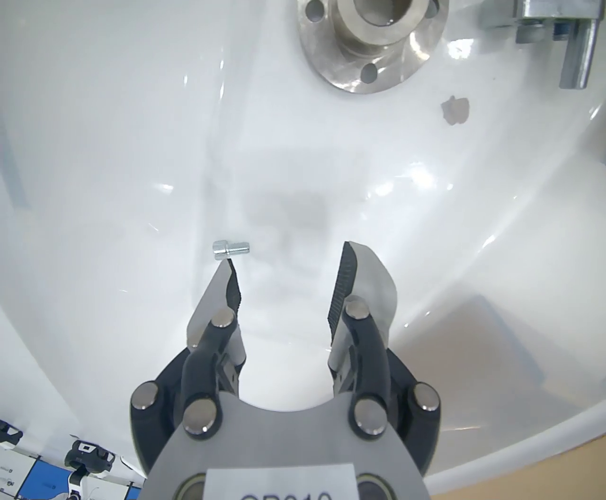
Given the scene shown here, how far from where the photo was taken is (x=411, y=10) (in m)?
0.067

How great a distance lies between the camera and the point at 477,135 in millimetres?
109

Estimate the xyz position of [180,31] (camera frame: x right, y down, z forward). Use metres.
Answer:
(-0.050, -0.097, 0.094)

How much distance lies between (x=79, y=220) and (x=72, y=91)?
82 mm

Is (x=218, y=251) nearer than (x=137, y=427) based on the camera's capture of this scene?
No

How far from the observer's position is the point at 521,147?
0.109 m

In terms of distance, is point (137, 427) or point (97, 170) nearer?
point (137, 427)

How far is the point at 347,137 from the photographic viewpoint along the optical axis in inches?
4.53

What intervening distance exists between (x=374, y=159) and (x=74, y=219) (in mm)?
197

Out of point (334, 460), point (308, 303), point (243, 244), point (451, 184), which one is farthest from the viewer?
point (308, 303)

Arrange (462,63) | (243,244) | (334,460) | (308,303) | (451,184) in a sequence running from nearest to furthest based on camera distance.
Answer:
(334,460) → (462,63) → (451,184) → (243,244) → (308,303)

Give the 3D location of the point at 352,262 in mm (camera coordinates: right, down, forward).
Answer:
(27, 6, 105)

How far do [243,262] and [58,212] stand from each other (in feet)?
0.420

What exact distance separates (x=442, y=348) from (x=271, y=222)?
19.5 cm

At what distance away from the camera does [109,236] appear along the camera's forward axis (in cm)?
15.7

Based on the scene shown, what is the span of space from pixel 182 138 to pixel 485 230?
18.7 centimetres

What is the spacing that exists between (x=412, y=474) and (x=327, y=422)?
0.069 feet

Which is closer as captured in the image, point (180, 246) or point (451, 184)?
point (451, 184)

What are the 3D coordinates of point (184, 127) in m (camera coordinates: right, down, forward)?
(-0.057, -0.064, 0.116)

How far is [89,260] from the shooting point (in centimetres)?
16.9

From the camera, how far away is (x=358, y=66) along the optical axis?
90 millimetres

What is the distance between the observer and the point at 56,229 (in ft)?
0.506

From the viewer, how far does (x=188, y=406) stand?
60mm
